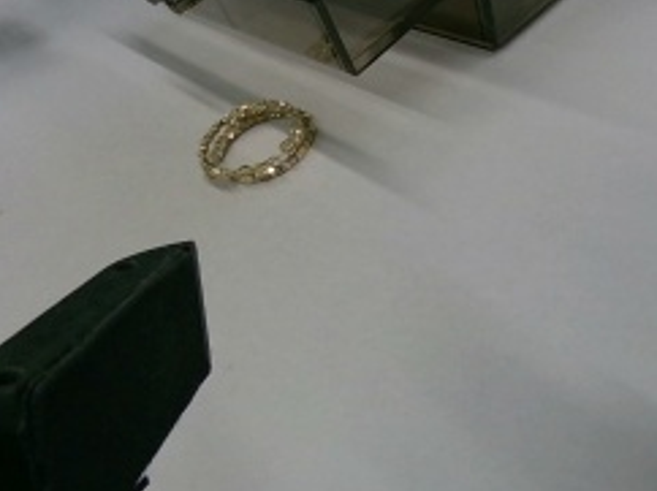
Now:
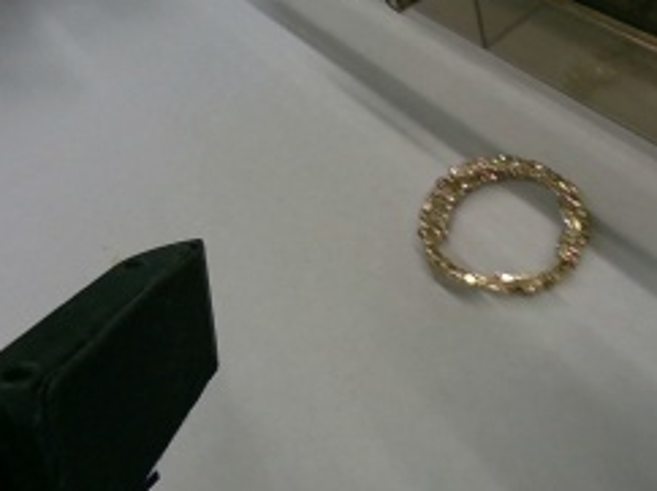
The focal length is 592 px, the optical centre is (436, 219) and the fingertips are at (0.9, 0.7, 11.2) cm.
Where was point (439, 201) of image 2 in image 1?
[215, 134]
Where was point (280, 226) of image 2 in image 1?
[116, 173]
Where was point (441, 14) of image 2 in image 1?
[206, 12]
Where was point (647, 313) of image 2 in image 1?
[338, 177]
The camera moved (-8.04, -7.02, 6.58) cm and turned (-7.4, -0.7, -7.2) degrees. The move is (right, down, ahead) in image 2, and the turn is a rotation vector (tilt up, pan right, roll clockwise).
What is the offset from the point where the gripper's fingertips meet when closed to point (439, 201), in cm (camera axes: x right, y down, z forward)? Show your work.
Match in image 1: (215, 134)
Lens distortion: small
Corrected for the turn = (215, 134) rotated by (7.4, 0.7, 7.2) degrees = (234, 27)
Shift in x = 234 − 439 = -205 px
Pixels from centre = 234 − 436 = -202 px
Depth = (focal length × move right − pixels from centre × move ahead) ÷ shift = (592 × (-8.04) − (-202) × 6.58) ÷ (-205) = (-4759.68 − (-1329.16)) ÷ (-205) = -3430.52 ÷ (-205) = 16.7 cm
Right of the camera = (x − centre x) × depth ÷ focal length = (439 − 436) × 16.7 ÷ 592 = 0.1 cm
Down from the camera = (y − centre y) × depth ÷ focal length = (201 − 219) × 16.7 ÷ 592 = -0.5 cm
Offset = (right, down, depth) − fingertips = (0.1, -0.5, 16.7) − (0.9, 0.7, 11.2) = (-0.8, -1.2, 5.5) cm
If I closed now, would that point be between the fingertips? no
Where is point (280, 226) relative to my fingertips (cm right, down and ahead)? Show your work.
Match in image 1: (116, 173)
Lens distortion: small
Corrected for the turn = (116, 173) rotated by (7.4, 0.7, 7.2) degrees = (131, 55)
Shift in y = 55 − 226 = -171 px
Pixels from centre = 55 − 219 = -164 px
Depth = (focal length × move down − pixels from centre × move ahead) ÷ shift = (592 × (-7.02) − (-164) × 6.58) ÷ (-171) = (-4155.84 − (-1079.12)) ÷ (-171) = -3076.72 ÷ (-171) = 18.0 cm
Right of the camera = (x − centre x) × depth ÷ focal length = (280 − 436) × 18.0 ÷ 592 = -4.7 cm
Down from the camera = (y − centre y) × depth ÷ focal length = (226 − 219) × 18.0 ÷ 592 = 0.2 cm
Offset = (right, down, depth) − fingertips = (-4.7, 0.2, 18.0) − (0.9, 0.7, 11.2) = (-5.6, -0.5, 6.8) cm
If I closed now, would that point be between the fingertips? no
